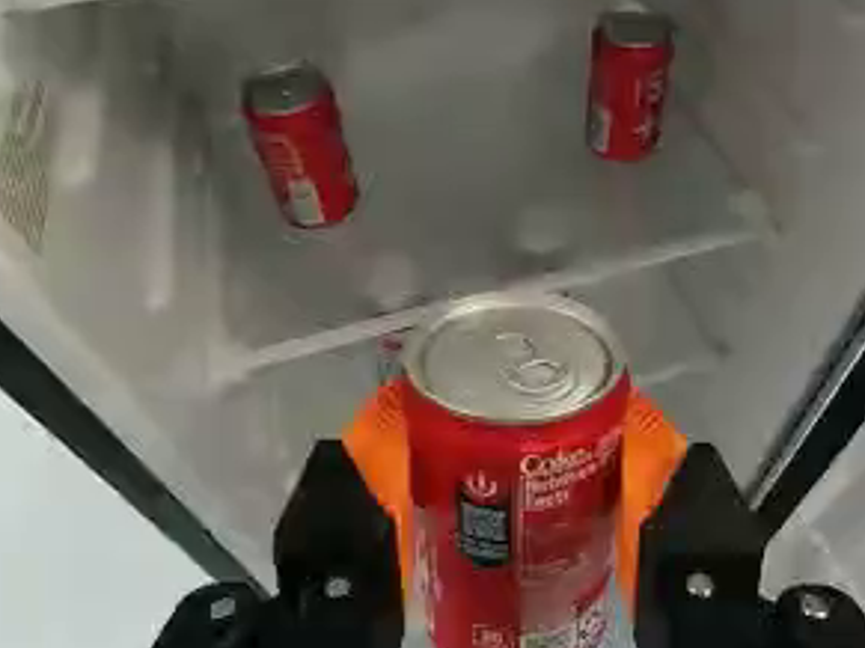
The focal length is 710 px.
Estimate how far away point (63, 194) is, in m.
0.28
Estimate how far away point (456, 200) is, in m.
0.55
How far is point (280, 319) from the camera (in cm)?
46.7
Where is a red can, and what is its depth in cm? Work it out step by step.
Position in the image: (631, 46)
Endpoints: (631, 13), (631, 159)
Size in the image = 159 - 13 = 146 px
Actual size ≈ 10.3 cm
Distance from the camera = focal length * actual size / size in the image = 710 * 10.3 / 146 = 50.1 cm
